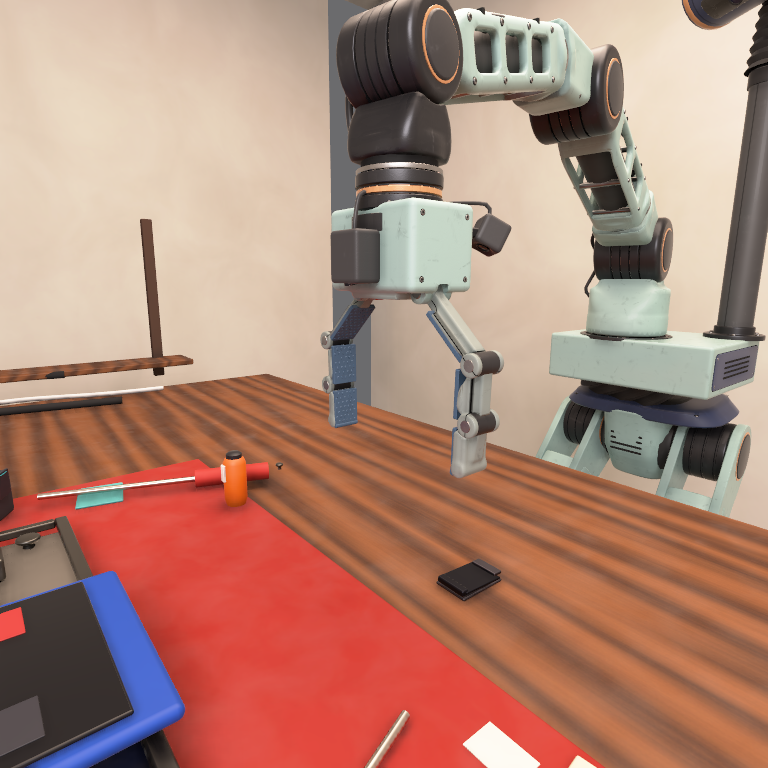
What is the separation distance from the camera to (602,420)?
1.060m

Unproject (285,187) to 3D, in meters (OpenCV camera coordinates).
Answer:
(-0.430, -0.858, 2.220)

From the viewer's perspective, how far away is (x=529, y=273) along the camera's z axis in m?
1.931

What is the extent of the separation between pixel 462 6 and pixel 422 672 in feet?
7.865

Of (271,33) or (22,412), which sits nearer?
(22,412)

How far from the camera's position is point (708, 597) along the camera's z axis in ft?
1.427

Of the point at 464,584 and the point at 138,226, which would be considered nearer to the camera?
the point at 464,584

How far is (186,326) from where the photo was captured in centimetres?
204.7

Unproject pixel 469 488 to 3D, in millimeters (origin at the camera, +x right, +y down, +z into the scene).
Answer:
(111, 136, 660)

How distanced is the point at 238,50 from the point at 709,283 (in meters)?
1.905

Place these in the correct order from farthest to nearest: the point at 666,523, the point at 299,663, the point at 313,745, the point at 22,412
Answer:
the point at 22,412, the point at 666,523, the point at 299,663, the point at 313,745

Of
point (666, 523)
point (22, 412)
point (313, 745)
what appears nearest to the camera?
point (313, 745)

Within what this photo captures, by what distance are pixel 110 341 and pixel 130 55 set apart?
100.4 cm

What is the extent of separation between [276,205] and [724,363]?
6.201ft

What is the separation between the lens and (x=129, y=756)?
26.9cm

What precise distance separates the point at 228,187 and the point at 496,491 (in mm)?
1864

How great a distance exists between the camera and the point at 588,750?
0.293m

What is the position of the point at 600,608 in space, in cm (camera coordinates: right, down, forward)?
(17.9, 18.5, 42.0)

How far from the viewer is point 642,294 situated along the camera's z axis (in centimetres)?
84.1

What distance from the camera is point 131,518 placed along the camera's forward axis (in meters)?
0.558

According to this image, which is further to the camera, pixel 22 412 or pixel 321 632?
pixel 22 412

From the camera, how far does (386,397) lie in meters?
2.701

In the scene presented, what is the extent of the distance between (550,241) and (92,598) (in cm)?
182.6
